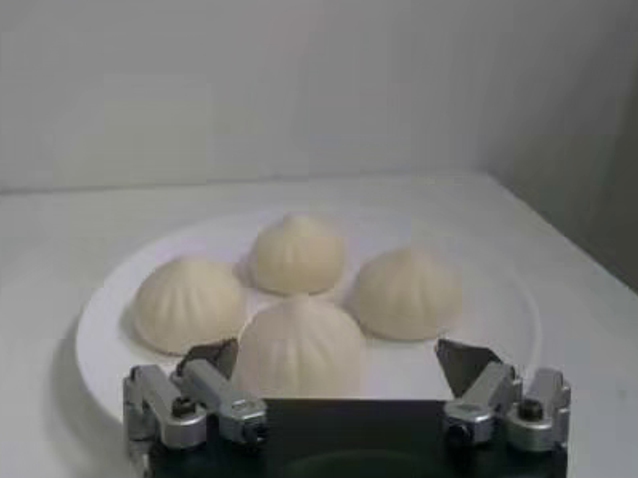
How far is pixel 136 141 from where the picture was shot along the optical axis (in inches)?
24.95

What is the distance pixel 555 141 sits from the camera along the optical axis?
2.255ft

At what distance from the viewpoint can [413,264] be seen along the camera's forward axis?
370mm

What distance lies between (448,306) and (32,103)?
1.726 ft

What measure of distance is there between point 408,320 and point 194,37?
1.354 feet

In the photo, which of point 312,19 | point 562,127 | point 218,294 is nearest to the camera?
point 218,294

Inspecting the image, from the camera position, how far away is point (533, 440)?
14.4 cm

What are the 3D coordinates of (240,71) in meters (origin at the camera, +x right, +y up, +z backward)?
(-0.092, 0.196, -0.606)

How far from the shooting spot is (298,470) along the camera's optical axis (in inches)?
5.20

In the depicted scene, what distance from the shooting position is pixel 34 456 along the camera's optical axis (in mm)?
292

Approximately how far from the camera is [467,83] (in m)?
0.639

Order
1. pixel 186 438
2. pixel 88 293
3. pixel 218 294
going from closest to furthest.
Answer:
pixel 186 438
pixel 218 294
pixel 88 293

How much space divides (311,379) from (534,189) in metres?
0.541

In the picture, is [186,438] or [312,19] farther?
[312,19]

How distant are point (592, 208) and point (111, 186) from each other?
2.149 feet

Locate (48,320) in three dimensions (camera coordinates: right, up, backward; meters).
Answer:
(-0.208, -0.063, -0.401)

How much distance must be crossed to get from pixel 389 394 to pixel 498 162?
45.3cm

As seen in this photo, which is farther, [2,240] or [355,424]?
[2,240]

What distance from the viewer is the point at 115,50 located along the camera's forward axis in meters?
0.583

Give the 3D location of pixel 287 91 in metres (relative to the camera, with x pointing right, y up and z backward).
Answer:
(-0.038, 0.176, -0.622)

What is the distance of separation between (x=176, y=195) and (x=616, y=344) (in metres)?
0.481

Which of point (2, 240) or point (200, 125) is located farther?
point (200, 125)

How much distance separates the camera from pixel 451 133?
668 millimetres
